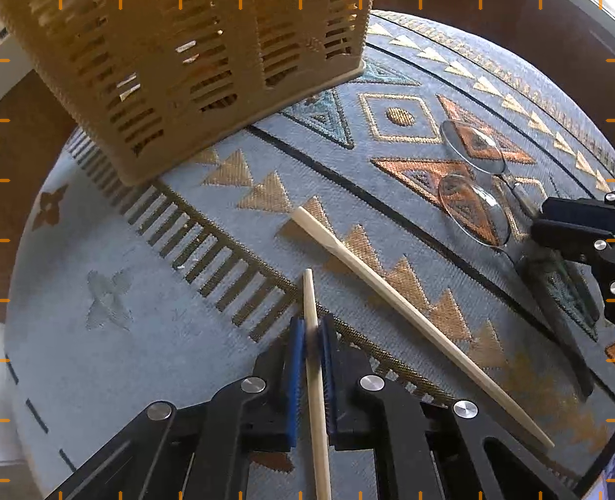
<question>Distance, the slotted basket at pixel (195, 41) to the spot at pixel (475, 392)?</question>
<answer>20.9 cm</answer>
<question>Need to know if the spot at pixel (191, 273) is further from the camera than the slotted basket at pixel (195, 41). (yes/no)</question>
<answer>yes</answer>
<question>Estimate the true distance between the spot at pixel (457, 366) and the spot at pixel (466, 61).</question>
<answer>24.8 cm</answer>
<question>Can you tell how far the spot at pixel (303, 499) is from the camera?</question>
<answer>10.1 cm</answer>
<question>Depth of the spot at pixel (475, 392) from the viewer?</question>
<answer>11.6 cm</answer>
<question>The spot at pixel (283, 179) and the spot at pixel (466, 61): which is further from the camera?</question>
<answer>the spot at pixel (466, 61)</answer>
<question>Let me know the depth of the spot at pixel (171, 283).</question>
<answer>13.8 cm</answer>
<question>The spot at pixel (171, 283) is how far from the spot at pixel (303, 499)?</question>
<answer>12.1 cm</answer>
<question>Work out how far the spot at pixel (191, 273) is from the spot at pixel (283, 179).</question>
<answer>6.8 cm</answer>
